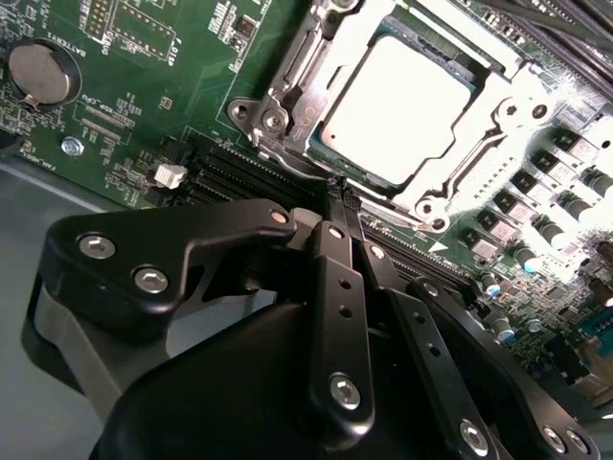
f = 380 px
Who's farther from the camera here, the surface at [476, 394] or the silvery cpu cover located at [498, 115]?
Answer:
the silvery cpu cover located at [498, 115]
Which of the metal lever located at [299, 59] or the surface at [459, 335] is the shorter distance from the camera?
Answer:
the surface at [459, 335]
The surface at [476, 394] is how far from the surface at [576, 33]?
Answer:
11.9 cm
If I'm looking through this camera, how far away is the surface at [576, 33]?
Answer:
12.3 cm
how far apart the metal lever located at [299, 59] and the silvery cpu cover located at [498, 115]
Answer:
7.3 cm
Does the surface at [564, 431] lie farther from the camera than the surface at [163, 66]?
Answer:
nope
Estimate the distance between the camera and the surface at [448, 126].
Answer:
13.5 cm
How much distance separates the camera from the surface at [238, 165]?
Answer:
14.8 cm
